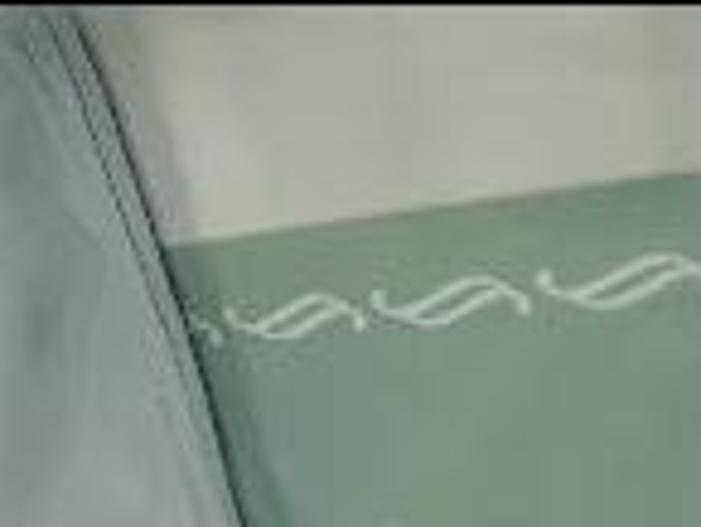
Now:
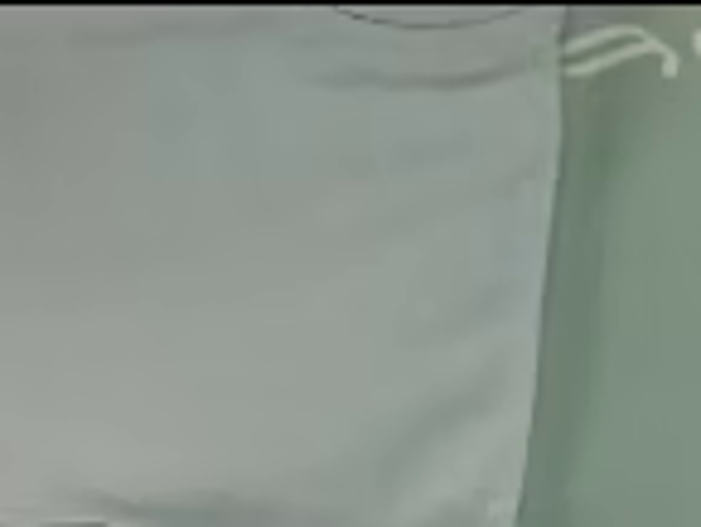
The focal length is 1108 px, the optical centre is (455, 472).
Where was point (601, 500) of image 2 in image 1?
out of view
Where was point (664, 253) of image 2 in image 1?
[403, 477]
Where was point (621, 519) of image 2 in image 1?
out of view
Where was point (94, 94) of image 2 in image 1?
out of view
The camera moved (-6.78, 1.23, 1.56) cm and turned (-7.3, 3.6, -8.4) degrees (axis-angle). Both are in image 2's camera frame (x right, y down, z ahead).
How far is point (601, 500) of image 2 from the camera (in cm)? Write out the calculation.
In image 1: out of view, so can't triangulate
Depth ~ 26.5 cm
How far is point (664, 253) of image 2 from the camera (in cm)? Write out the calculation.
In image 1: (403, 477)
Lens distortion: small
Corrected for the turn = (403, 477) rotated by (7.3, -3.6, 8.4) degrees = (343, 322)
Parallax in x = 343 - 664 = -321 px
Pixels from centre = 343 - 455 = -112 px
Depth = (focal length * move right - pixels from centre * move ahead) / parallax = (1108 * (-6.78) - (-112) * 1.56) / (-321) = (-7512.24 - (-174.72)) / (-321) = -7337.52 / (-321) = 22.9 cm
